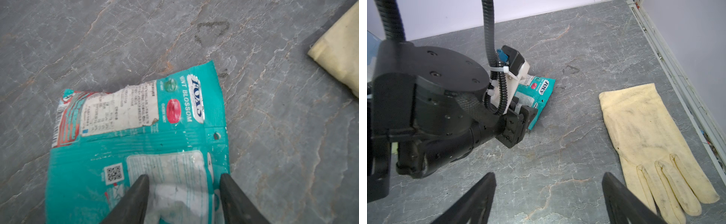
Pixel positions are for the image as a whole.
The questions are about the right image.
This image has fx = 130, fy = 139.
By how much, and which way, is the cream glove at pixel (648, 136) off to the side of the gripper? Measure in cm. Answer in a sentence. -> The side offset from the fingertips to the cream glove at pixel (648, 136) works out to 20.6 centimeters right.
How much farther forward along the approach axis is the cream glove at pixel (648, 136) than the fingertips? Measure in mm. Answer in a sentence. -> The fingertips would draw level with the cream glove at pixel (648, 136) after a forward move of 140 millimeters.
